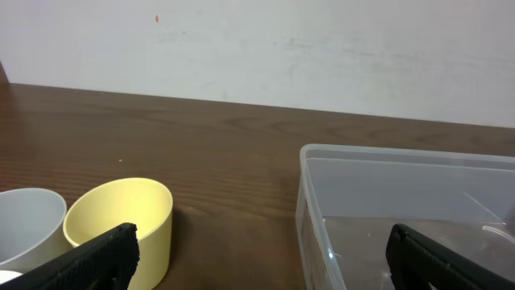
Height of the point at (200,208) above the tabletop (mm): 0
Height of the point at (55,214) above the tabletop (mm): 67
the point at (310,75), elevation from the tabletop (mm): 83
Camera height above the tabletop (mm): 246
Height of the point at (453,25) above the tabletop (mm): 210
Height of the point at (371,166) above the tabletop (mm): 82
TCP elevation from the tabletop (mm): 167
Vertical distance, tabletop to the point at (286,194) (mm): 0
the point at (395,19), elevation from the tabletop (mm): 210
